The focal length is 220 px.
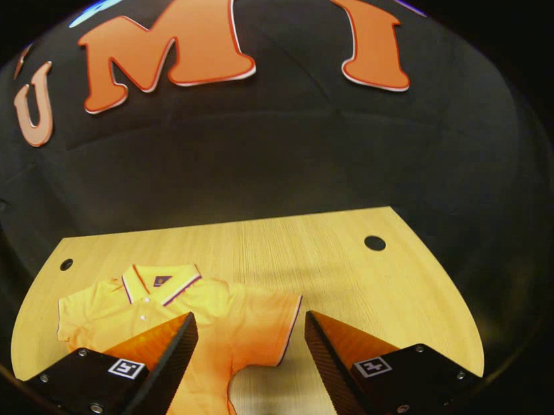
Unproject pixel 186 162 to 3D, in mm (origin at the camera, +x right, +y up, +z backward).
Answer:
(-176, 105, -389)

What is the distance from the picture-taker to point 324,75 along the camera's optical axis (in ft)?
0.969

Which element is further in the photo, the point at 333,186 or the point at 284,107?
the point at 333,186

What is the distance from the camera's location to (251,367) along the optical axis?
20.4 centimetres

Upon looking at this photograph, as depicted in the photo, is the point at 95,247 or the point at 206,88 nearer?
the point at 206,88

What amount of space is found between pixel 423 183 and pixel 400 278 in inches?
12.38

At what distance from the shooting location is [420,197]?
0.510 metres

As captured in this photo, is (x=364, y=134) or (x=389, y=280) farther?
(x=364, y=134)

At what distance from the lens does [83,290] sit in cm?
28.6

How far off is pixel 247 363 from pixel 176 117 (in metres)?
0.459

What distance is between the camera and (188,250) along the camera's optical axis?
42.6 cm

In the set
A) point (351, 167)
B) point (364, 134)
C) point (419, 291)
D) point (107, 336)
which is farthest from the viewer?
point (351, 167)

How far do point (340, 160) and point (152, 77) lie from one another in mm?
404

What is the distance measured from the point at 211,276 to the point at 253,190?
223 millimetres

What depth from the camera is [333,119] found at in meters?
0.358

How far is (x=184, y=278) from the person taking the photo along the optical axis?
0.342 metres

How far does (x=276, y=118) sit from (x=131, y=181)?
34.2cm

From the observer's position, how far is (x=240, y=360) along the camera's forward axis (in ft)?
0.696

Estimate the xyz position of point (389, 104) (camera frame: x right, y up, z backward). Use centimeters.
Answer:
(23.1, 23.4, -33.3)

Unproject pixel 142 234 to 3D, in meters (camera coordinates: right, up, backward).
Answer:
(-0.352, -0.075, -0.475)

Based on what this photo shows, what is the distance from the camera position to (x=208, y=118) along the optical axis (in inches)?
13.16

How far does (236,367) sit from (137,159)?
0.459 meters

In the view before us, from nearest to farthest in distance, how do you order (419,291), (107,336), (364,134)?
(107,336) < (419,291) < (364,134)
